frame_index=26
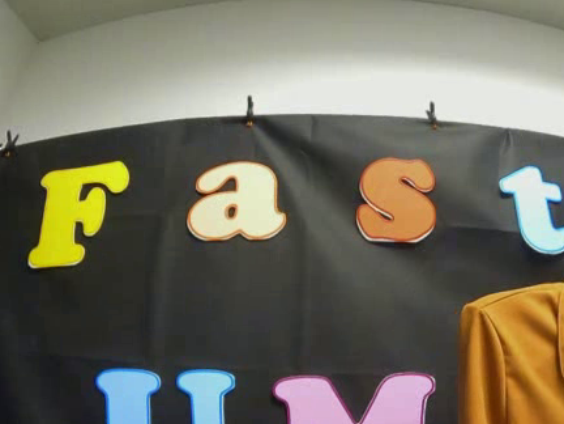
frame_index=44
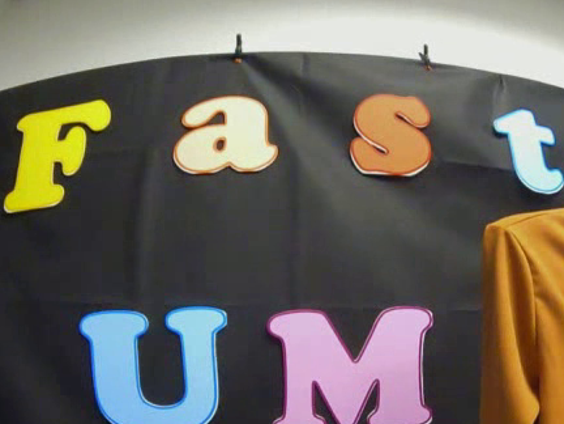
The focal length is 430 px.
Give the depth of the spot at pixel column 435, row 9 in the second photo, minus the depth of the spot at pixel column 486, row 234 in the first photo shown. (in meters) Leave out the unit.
0.257

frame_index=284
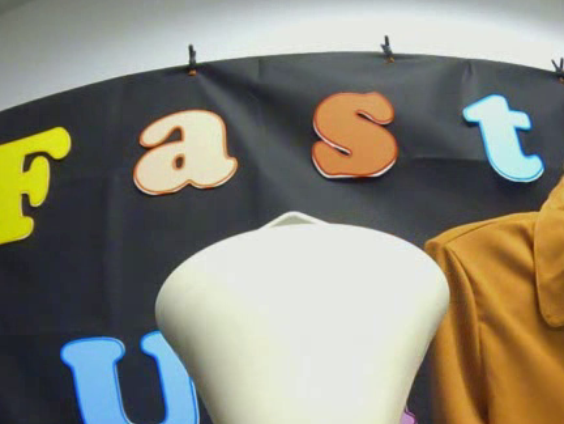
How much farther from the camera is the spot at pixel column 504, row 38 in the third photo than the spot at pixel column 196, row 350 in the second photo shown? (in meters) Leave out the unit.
0.331

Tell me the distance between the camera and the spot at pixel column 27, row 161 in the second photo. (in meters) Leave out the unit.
0.983

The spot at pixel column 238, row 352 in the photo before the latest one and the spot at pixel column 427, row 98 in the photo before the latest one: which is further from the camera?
spot at pixel column 427, row 98 in the photo before the latest one

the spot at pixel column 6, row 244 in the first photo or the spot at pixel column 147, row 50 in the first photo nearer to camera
spot at pixel column 6, row 244 in the first photo

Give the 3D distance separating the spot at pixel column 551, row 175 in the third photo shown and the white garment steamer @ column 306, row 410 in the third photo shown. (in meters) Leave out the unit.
1.124

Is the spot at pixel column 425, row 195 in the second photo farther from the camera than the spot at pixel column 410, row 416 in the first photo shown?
Yep.

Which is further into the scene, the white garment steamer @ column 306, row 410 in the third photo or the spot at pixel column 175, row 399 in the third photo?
spot at pixel column 175, row 399 in the third photo

